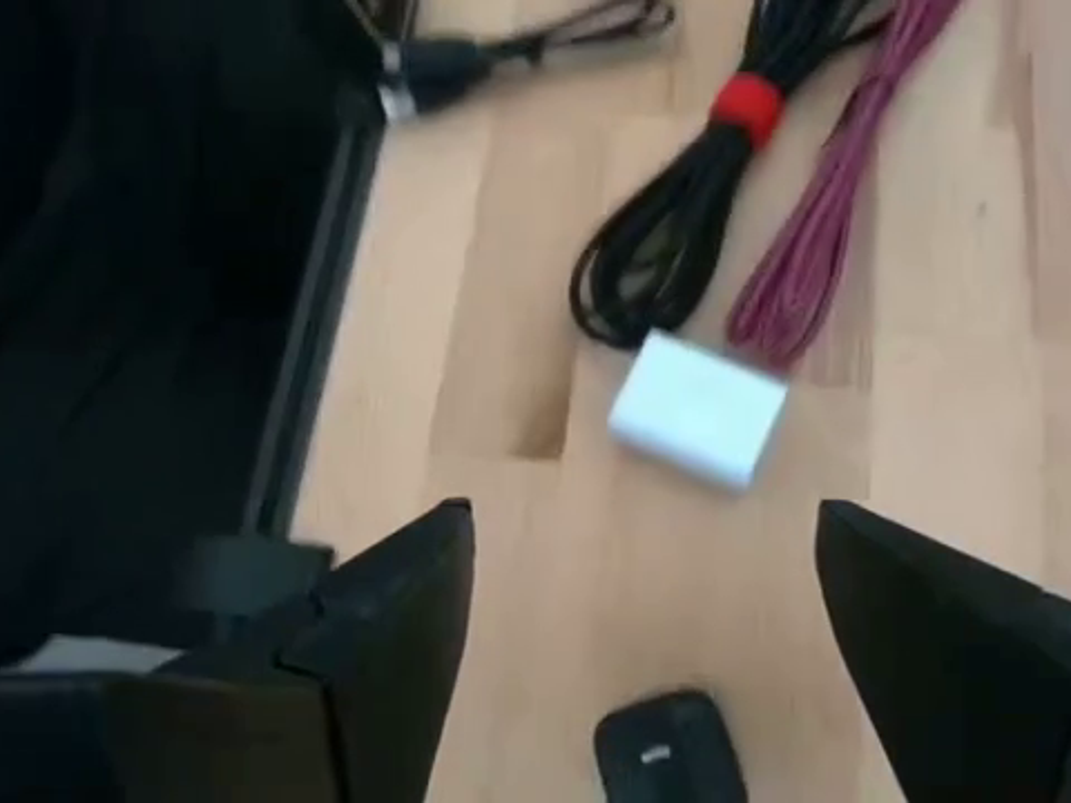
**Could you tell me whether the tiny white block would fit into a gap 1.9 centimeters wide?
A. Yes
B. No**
B.

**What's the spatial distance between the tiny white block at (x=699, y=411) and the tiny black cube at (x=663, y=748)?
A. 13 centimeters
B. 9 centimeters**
B.

